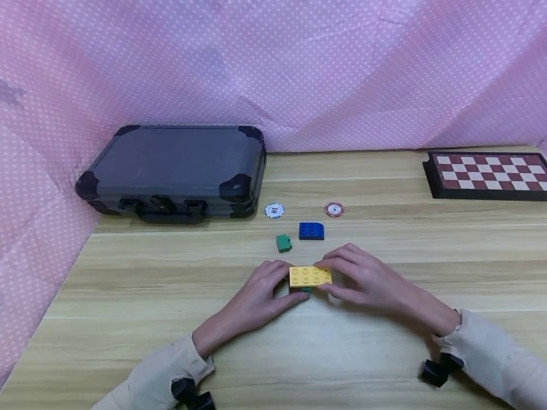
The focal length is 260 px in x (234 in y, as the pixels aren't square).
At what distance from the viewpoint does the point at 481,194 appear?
1.614 feet

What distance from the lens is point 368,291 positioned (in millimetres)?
345

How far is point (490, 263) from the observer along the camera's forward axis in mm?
417

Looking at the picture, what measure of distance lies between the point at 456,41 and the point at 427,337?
550mm

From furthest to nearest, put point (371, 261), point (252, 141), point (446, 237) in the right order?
point (252, 141)
point (446, 237)
point (371, 261)

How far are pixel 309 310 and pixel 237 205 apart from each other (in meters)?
0.236

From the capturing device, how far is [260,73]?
1.693 feet

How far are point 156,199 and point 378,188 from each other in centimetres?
44.1

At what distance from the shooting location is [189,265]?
0.494 meters

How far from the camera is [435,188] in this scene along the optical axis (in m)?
0.518

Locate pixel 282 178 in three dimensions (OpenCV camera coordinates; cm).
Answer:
(2.2, -6.8, 60.8)

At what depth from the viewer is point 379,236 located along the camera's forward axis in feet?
1.566

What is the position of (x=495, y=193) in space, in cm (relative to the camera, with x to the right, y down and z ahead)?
(44.3, -2.5, 48.5)

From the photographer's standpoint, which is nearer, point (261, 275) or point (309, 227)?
point (261, 275)

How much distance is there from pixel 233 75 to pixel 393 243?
46.3cm

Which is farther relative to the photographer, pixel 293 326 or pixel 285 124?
pixel 285 124

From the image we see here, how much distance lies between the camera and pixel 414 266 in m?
0.438

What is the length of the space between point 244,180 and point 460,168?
44.5 centimetres

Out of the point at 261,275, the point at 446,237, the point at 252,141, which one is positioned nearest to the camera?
the point at 261,275

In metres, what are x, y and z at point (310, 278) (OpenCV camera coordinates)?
(0.056, 0.123, 0.395)

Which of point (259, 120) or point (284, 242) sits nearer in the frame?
point (284, 242)

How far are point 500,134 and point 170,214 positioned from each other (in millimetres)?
747

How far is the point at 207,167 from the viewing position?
1.667 feet
